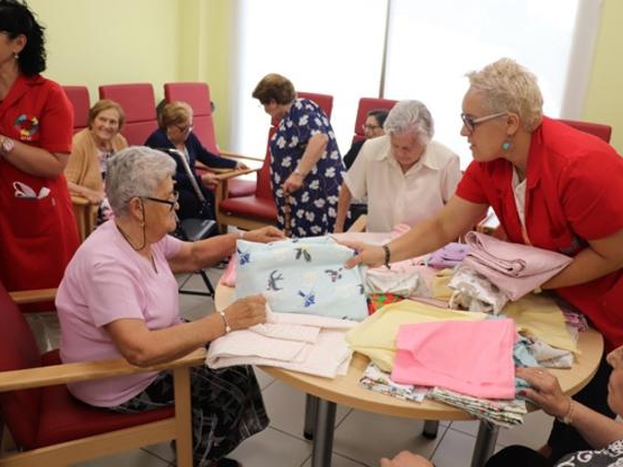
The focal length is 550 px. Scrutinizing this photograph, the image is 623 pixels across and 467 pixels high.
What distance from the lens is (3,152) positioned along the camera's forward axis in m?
1.84

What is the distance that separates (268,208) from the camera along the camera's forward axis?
3.66 meters

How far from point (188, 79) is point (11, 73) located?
3.46m

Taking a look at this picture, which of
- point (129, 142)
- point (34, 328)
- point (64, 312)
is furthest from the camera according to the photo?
point (129, 142)

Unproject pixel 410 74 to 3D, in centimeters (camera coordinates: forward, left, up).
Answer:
(453, -81, 130)

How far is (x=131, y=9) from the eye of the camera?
4.54m

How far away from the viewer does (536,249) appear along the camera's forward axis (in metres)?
1.47

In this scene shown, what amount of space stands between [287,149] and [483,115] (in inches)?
66.6

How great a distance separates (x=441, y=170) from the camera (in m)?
2.21

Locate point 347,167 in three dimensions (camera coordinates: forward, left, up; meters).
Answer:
(3.70, -0.24, 0.44)

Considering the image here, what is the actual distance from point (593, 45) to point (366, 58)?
67.4 inches

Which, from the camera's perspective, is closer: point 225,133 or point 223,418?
point 223,418

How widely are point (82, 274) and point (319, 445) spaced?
0.78 meters

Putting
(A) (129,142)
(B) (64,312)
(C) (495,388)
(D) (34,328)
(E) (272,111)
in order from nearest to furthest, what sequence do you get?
(C) (495,388)
(B) (64,312)
(D) (34,328)
(E) (272,111)
(A) (129,142)

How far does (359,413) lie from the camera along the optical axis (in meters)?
2.30

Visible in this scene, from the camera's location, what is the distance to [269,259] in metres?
1.50

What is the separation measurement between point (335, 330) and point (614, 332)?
29.6 inches

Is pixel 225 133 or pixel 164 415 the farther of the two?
pixel 225 133

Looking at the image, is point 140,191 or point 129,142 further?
point 129,142

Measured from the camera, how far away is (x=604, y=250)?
1401mm

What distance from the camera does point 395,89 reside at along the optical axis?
4623 mm

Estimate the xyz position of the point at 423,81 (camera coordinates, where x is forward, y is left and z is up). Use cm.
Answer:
(449, -91, 123)

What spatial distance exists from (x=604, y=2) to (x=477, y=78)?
3.12 meters
